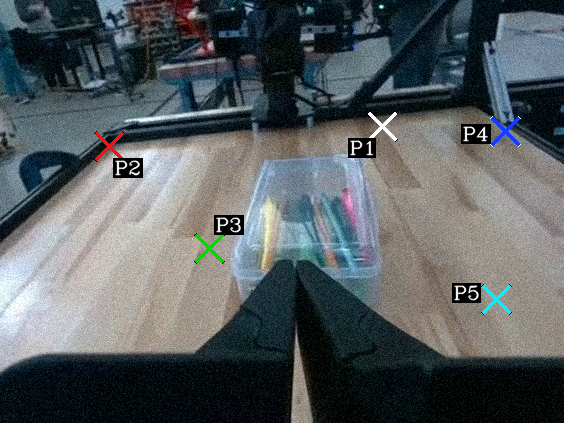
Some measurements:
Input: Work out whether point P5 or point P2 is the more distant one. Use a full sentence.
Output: Of the two, point P5 and point P2, the farther is point P2.
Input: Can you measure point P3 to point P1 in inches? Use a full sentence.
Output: Point P3 and point P1 sit about 17.7 inches from each other.
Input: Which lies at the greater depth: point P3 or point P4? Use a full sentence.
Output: Looking at point P3 and point P4, the one further back is point P4.
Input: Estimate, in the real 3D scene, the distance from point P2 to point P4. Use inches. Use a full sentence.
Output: The direct distance between point P2 and point P4 works out to 29.9 inches.
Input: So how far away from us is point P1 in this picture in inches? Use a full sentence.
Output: Point P1 sits 28.7 inches from the camera.
